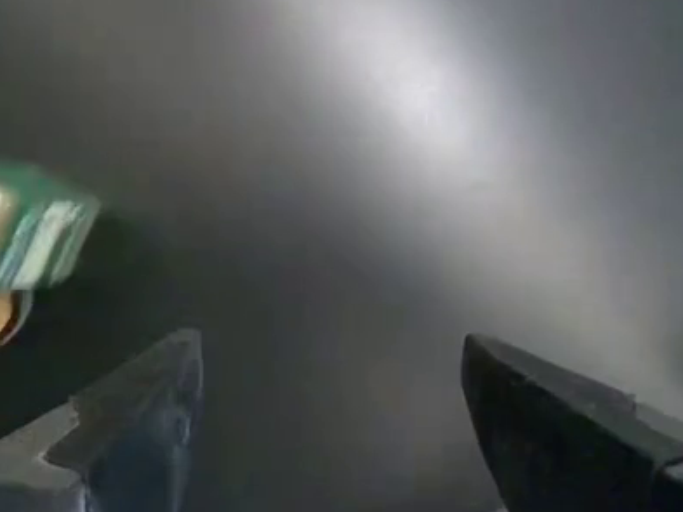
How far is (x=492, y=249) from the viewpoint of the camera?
0.830 ft

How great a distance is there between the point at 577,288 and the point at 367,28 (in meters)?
0.145

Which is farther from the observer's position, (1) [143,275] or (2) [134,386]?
(1) [143,275]

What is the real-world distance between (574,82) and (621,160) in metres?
0.039

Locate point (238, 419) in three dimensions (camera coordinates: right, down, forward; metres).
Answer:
(-0.048, 0.076, 0.257)

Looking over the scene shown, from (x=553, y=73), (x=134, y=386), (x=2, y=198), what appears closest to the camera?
(x=134, y=386)

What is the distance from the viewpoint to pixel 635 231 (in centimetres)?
25.2

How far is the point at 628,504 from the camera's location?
0.217 feet

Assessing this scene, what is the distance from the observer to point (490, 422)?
9.6 cm

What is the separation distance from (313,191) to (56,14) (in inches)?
5.76

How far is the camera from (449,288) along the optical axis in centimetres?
25.4

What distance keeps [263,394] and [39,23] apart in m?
0.202

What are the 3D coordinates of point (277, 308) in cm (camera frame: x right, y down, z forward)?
(-3.0, 2.4, 25.5)

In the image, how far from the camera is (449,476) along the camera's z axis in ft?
0.844

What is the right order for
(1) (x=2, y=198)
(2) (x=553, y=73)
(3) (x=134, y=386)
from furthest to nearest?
(2) (x=553, y=73) > (1) (x=2, y=198) > (3) (x=134, y=386)

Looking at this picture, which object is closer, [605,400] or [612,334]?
[605,400]

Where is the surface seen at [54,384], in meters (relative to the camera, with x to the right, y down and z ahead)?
(-0.138, 0.062, 0.257)

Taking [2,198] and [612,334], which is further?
[612,334]

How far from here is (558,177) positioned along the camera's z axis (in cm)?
25.1

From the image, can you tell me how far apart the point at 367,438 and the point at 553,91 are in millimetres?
172

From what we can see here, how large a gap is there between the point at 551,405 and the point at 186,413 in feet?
0.192

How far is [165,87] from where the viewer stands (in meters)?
0.251

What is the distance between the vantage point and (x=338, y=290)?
0.254 m
